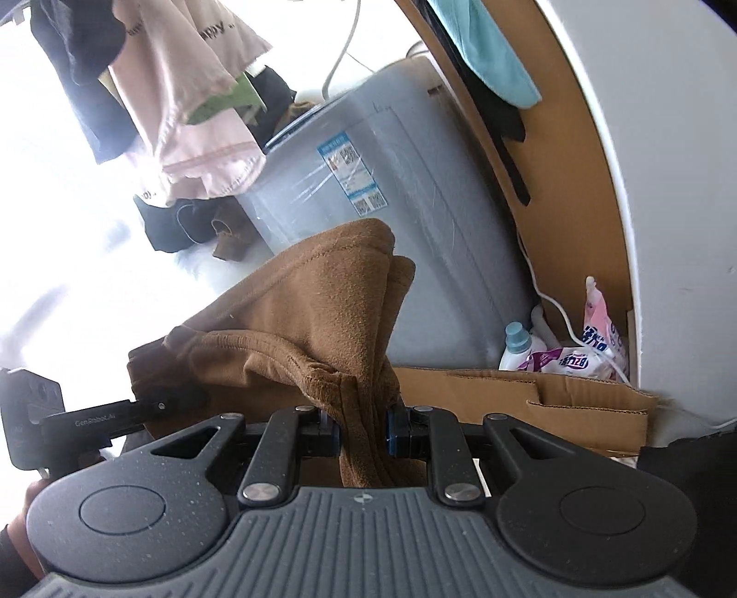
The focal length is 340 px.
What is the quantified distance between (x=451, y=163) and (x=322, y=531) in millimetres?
706

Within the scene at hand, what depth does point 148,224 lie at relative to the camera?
33.49 inches

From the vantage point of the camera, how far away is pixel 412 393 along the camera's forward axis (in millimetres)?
843

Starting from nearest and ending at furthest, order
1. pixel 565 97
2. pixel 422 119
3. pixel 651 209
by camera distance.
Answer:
pixel 651 209 < pixel 565 97 < pixel 422 119

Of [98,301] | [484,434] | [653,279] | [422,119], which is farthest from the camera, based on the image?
[98,301]

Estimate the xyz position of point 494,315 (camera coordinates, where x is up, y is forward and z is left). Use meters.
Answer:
(-0.006, 0.709, -0.272)

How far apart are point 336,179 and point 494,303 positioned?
0.419 meters

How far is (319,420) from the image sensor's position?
0.334ft

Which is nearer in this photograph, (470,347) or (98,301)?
(470,347)

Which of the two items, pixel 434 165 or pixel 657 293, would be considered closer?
pixel 657 293

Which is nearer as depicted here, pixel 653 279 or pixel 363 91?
pixel 653 279

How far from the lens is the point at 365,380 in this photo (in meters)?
0.114

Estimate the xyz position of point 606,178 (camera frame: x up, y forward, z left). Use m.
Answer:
(0.265, 0.518, -0.470)

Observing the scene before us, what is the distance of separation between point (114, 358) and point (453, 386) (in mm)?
976

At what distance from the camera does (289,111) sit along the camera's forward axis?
876 millimetres

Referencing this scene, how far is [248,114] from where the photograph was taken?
529mm

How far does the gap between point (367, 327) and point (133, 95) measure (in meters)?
0.507

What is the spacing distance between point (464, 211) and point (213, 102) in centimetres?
50.6

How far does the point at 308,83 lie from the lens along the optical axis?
0.863 m

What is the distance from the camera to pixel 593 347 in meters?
0.517

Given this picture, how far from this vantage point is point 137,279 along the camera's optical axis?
35.28 inches

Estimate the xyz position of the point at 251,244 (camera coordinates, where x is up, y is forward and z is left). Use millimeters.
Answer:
(181, 865, 311)

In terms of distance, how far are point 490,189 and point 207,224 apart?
72.4 centimetres
